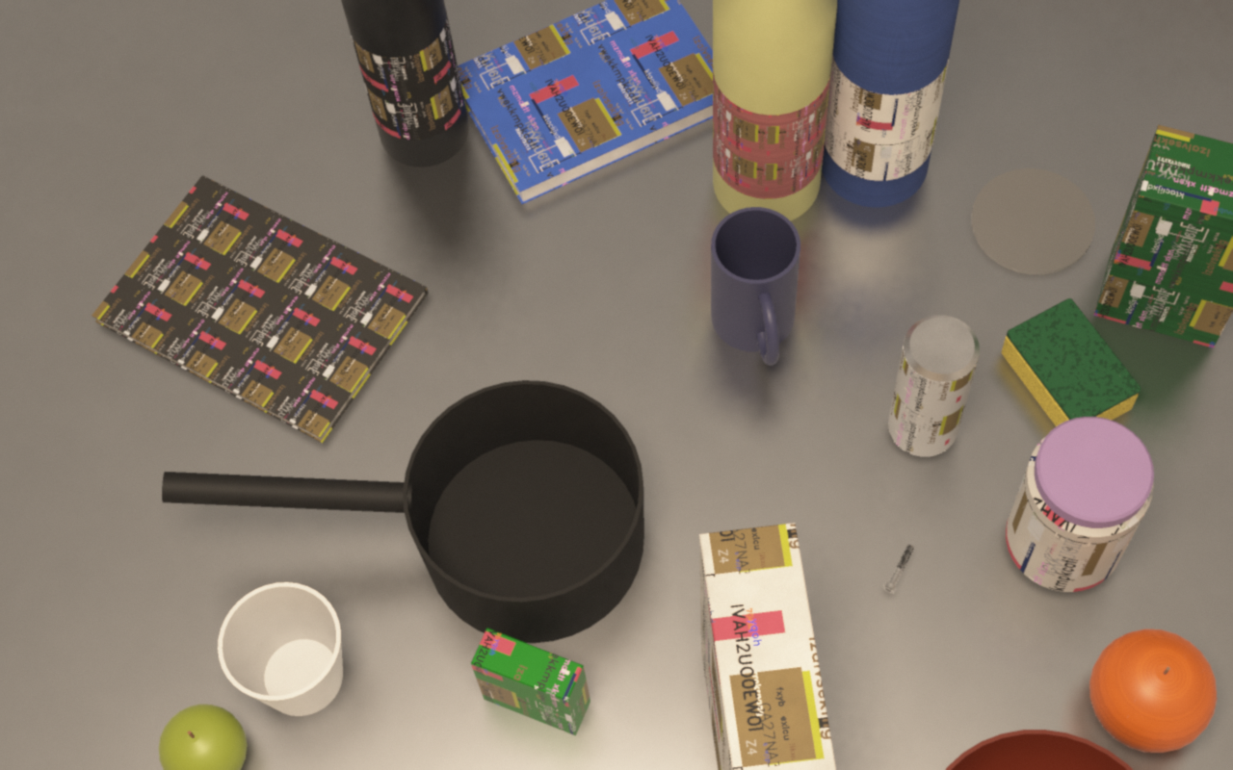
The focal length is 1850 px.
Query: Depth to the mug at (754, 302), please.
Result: Estimated at 1.38 meters.
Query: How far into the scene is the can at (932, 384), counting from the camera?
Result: It's roughly 1.29 meters from the lens.
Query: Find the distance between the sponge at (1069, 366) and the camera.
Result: The depth is 1.39 meters.
